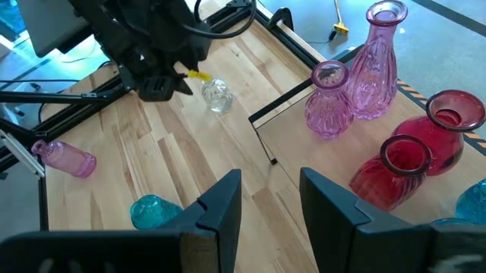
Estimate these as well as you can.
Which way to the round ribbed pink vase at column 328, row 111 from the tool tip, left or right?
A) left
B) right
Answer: B
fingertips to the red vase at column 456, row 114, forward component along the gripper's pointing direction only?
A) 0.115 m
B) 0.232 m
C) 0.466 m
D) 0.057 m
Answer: A
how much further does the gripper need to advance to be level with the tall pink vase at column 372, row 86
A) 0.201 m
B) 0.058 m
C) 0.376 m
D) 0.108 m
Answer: A
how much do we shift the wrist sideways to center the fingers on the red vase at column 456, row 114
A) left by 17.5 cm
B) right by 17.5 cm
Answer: B
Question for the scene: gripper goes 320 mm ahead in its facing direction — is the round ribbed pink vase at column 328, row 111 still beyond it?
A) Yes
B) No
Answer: B
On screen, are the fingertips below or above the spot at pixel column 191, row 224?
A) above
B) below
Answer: A
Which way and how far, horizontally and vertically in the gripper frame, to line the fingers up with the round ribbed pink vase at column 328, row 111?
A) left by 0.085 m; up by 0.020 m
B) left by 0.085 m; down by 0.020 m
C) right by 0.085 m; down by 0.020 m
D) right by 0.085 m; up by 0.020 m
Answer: C
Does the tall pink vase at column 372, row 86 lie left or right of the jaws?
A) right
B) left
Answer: A
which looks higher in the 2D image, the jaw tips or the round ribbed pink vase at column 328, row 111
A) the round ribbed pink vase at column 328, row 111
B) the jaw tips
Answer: A
